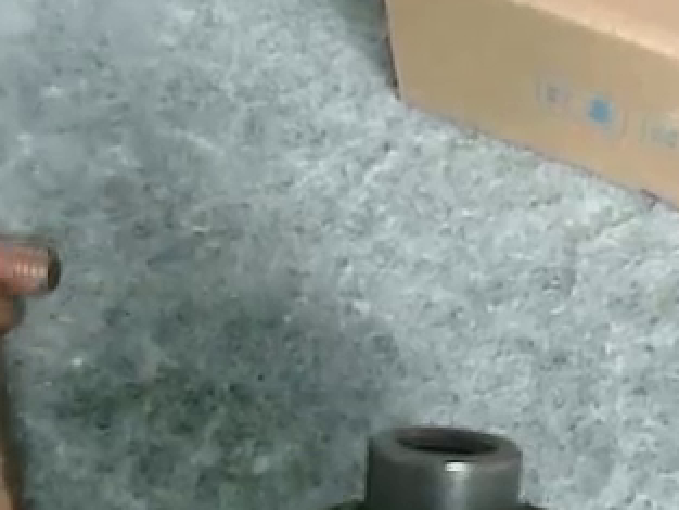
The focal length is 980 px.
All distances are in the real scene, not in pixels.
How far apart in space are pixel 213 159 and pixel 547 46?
0.081 meters

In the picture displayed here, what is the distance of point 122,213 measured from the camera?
0.728 feet

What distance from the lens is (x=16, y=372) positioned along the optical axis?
210 mm

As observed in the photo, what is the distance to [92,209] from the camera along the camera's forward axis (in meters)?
0.223

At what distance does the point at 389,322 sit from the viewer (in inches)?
8.02

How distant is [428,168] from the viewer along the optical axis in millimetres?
218

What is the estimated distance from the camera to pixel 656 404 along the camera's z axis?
0.188m

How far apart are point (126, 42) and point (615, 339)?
131 mm

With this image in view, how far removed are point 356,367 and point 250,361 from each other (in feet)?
0.072

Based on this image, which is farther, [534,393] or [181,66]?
[181,66]

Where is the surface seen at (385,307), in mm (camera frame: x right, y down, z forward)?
(9, 11, 205)

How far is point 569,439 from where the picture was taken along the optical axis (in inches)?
7.39

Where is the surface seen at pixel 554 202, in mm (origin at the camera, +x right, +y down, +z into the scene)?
(46, -12, 210)

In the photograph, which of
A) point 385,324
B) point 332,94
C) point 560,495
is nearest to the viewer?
point 560,495

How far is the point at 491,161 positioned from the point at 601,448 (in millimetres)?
69

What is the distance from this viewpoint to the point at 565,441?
0.616ft

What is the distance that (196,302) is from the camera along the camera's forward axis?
21.1cm

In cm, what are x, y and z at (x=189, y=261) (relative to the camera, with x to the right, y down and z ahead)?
(-3.1, 0.2, 21.5)

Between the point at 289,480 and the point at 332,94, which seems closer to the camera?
the point at 289,480

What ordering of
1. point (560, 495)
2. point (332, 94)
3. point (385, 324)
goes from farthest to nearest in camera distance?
point (332, 94)
point (385, 324)
point (560, 495)

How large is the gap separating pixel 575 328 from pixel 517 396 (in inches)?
0.75

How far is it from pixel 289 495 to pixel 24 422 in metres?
0.055

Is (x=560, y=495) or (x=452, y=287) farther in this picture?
(x=452, y=287)
